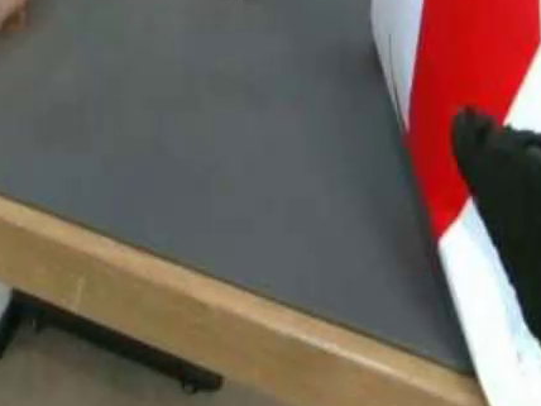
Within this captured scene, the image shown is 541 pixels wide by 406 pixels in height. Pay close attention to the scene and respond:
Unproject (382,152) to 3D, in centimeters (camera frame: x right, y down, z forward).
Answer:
(5.5, -2.0, 32.5)

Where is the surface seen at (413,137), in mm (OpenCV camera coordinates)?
(55, -20, 254)

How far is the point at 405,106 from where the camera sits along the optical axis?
0.266 m

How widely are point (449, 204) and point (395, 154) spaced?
0.331 feet

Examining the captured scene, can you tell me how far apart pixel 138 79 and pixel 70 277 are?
0.114 m

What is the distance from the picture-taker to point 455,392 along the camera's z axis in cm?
21.9

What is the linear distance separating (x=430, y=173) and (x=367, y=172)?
6.8 centimetres

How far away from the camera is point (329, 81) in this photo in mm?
373

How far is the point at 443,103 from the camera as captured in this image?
0.748ft

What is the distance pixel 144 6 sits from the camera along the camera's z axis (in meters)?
0.379

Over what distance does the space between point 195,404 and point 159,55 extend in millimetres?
987

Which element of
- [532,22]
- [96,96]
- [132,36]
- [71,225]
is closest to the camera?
[532,22]

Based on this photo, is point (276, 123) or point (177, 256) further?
point (276, 123)

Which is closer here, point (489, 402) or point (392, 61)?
point (489, 402)

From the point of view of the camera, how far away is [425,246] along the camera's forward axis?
27.2 centimetres

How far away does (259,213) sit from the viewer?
257mm

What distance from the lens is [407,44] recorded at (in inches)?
10.17

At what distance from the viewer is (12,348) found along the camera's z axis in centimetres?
118.2

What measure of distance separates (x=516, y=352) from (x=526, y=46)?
0.226 ft

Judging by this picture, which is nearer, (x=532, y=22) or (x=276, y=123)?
(x=532, y=22)

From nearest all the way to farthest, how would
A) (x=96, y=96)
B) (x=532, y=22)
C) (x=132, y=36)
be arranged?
(x=532, y=22) → (x=96, y=96) → (x=132, y=36)

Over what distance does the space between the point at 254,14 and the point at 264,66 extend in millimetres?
69

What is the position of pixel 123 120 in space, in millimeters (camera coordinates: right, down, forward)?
(-67, -28, 276)
